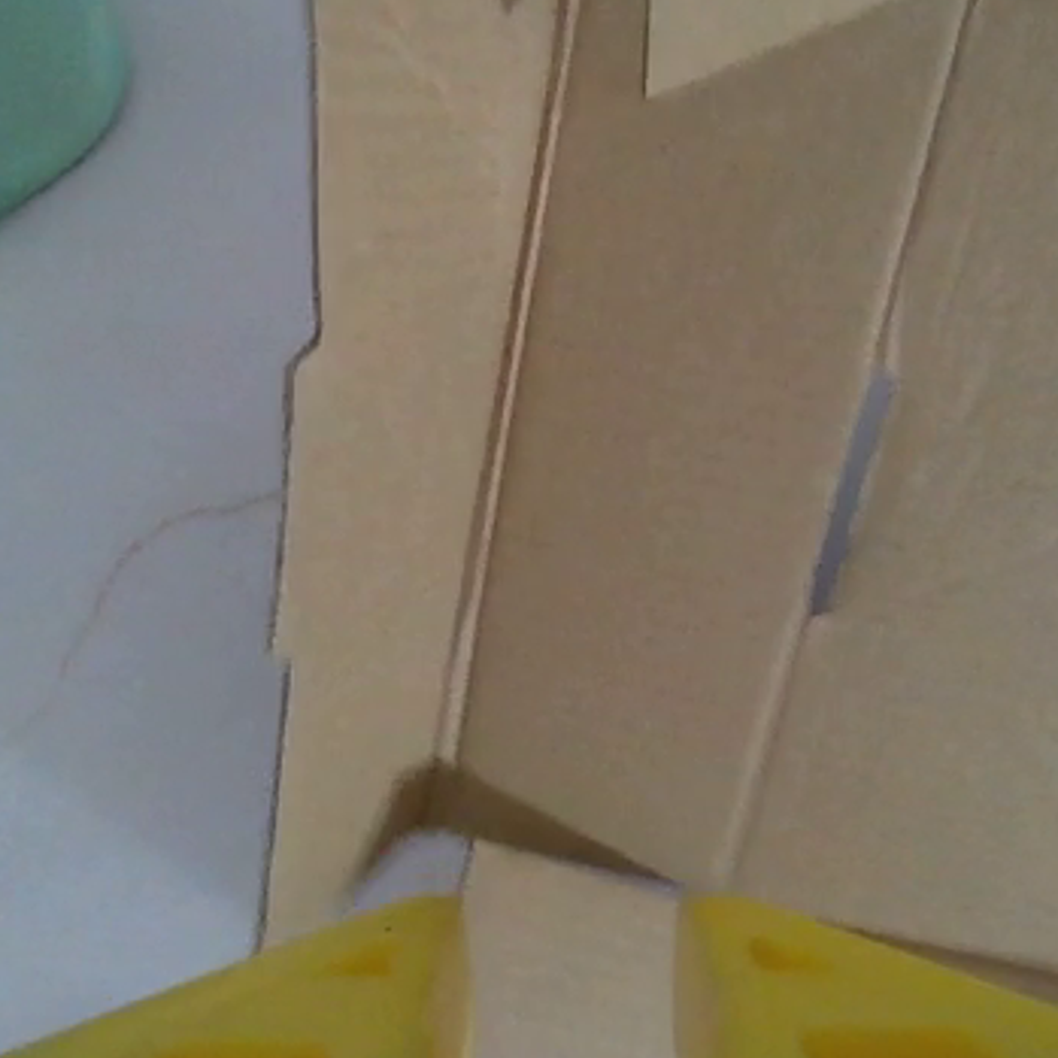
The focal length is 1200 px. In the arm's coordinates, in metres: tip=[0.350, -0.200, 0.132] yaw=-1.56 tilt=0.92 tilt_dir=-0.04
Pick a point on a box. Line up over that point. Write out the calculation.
Box: pixel (901, 477)
Going straight down, the gripper lands at: (532, 1038)
Gap right in the picture ≈ 0.053 m
Gap up in the picture ≈ 0.071 m
Picture right, in the arm's axes = (cos(yaw), sin(yaw)) = (cos(-1.56), sin(-1.56)) = (0.011, -1.000)
Picture up, in the arm's axes = (-sin(yaw), cos(yaw)) = (1.000, 0.011)
Move = gap right × picture right + gap up × picture up = 0.053 × (0.011, -1.000) + 0.071 × (1.000, 0.011) = (0.072, -0.052) m
Goal = tip + move = (0.350, -0.200) + (0.072, -0.052) = (0.422, -0.252) m
Length of the move = √(0.072² + (-0.052)²) = 0.089 m
Lined up to begin with (within 0.02 m)? 0.089 ≥ 0.02, so no
